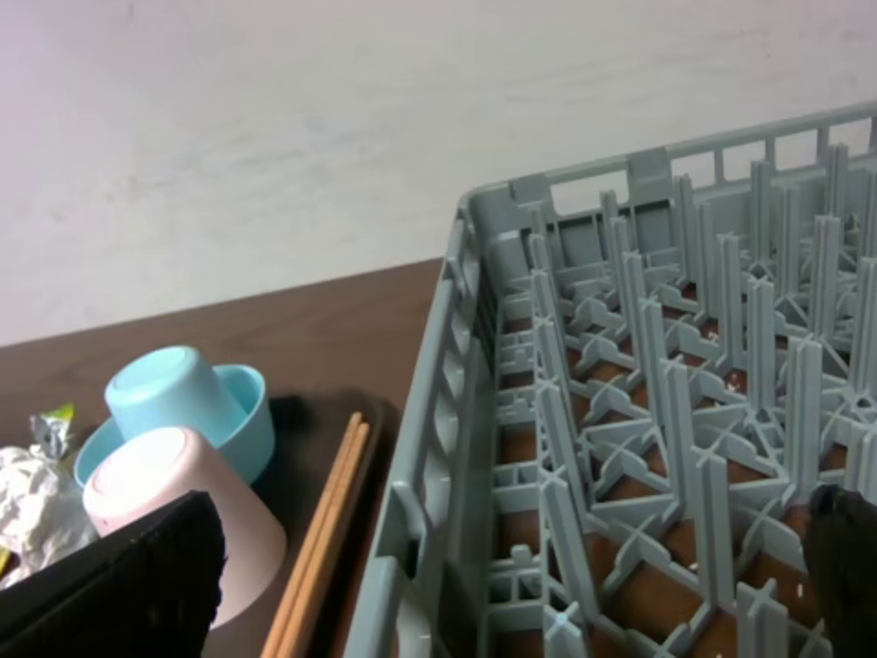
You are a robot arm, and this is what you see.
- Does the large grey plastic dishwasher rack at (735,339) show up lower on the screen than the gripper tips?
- no
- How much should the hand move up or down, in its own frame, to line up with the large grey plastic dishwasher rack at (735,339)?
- down 3.5 inches
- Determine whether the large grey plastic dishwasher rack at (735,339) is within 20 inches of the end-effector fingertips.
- yes
